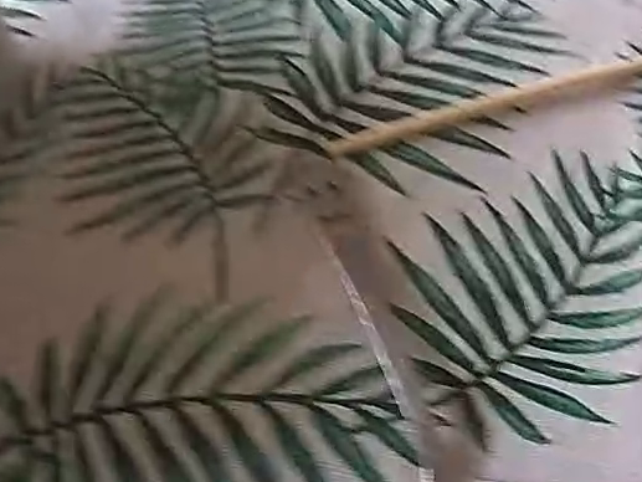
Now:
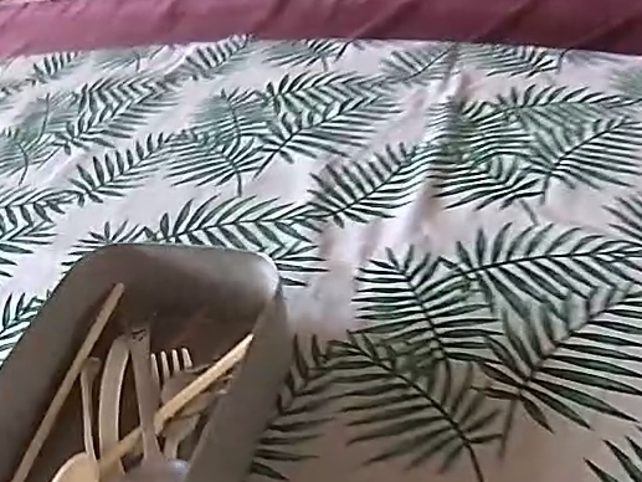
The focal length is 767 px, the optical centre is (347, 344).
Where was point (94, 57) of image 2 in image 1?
out of view
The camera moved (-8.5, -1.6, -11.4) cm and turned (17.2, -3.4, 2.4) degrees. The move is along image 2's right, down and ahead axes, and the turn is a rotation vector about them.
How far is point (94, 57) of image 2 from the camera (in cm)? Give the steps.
In image 1: out of view, so can't triangulate
Depth by eye ≈ 77.7 cm
